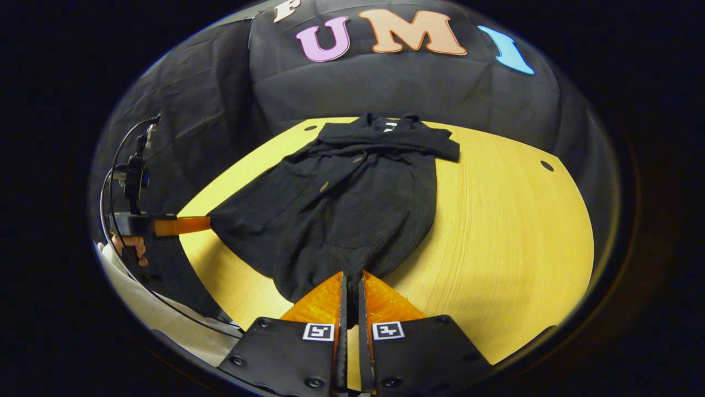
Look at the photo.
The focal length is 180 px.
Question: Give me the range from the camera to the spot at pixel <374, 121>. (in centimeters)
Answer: 54.1 cm

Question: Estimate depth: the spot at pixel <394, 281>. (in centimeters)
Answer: 20.6 cm

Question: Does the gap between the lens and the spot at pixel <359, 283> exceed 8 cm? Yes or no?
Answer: yes

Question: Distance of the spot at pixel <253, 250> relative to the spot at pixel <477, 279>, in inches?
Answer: 13.3 in

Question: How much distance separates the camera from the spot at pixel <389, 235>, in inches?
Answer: 8.8 in

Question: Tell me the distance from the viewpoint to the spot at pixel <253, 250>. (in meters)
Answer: 0.266 m

